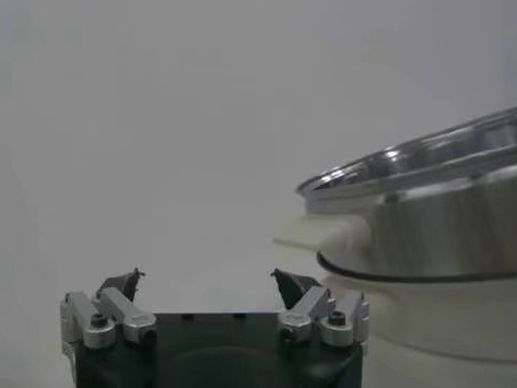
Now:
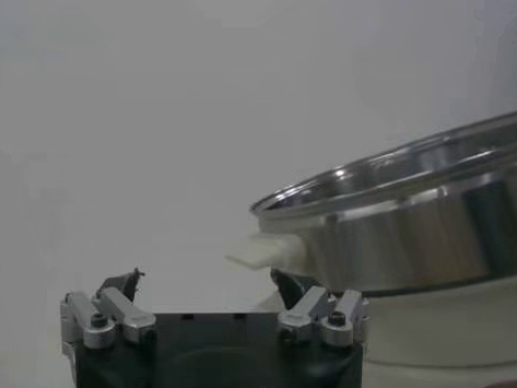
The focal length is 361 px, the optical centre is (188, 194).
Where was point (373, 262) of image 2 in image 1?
[440, 246]
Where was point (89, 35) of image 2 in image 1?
[114, 16]
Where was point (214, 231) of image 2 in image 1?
[241, 219]
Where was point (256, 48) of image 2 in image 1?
[286, 30]
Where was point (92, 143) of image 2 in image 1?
[117, 128]
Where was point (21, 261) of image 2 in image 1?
[45, 248]
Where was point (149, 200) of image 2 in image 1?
[174, 187]
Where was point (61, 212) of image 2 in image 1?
[86, 198]
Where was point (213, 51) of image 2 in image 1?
[242, 33]
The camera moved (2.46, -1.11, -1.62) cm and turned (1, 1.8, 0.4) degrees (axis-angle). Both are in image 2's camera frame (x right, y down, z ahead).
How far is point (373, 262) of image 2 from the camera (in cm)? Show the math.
In image 1: (440, 246)
Lens distortion: small
With the camera's turn undone = (440, 246) rotated by (-1, -1.8, -0.4) degrees = (424, 250)
Shift in x = 424 − 373 = 51 px
Pixels from centre = 424 − 188 = 236 px
Depth = (focal length × move right − pixels from centre × move ahead) ÷ shift = (361 × 2.46 − 236 × (-1.62)) ÷ 51 = (888.06 − (-382.32)) ÷ 51 = 1270.38 ÷ 51 = 24.9 cm
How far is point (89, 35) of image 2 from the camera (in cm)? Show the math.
In image 1: (114, 16)
Lens distortion: small
With the camera's turn undone = (114, 16) rotated by (-1, -1.8, -0.4) degrees = (102, 23)
Shift in x = 102 − 89 = 13 px
Pixels from centre = 102 − 188 = -86 px
Depth = (focal length × move right − pixels from centre × move ahead) ÷ shift = (361 × 2.46 − (-86) × (-1.62)) ÷ 13 = (888.06 − 139.32) ÷ 13 = 748.74 ÷ 13 = 57.6 cm
